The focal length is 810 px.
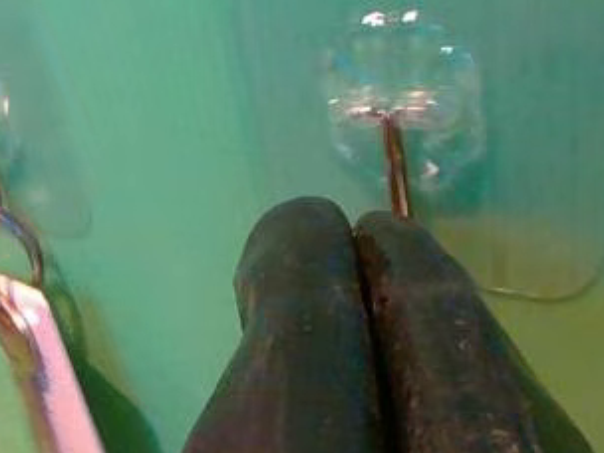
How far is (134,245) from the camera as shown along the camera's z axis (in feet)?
0.542

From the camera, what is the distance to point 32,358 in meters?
0.189

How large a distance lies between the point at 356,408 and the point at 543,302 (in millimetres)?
60

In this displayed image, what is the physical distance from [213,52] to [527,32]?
0.052 m

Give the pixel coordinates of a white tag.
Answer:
(82,440)

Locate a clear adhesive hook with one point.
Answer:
[400,104]

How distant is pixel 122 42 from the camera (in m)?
0.140

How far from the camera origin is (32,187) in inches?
6.94

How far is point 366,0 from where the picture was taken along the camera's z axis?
0.361 ft

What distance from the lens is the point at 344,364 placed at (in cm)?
6.8

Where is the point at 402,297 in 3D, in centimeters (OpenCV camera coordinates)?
(1.0, 0.7, 8.1)

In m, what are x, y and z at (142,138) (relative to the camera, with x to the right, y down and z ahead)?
(-0.030, -0.016, 0.148)

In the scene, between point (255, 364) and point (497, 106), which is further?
point (497, 106)

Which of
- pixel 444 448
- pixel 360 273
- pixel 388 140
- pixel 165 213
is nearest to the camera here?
pixel 444 448

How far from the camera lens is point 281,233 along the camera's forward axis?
0.094 m

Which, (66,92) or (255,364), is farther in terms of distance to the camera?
(66,92)

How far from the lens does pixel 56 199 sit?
174 millimetres

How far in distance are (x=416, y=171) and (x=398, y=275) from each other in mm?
35
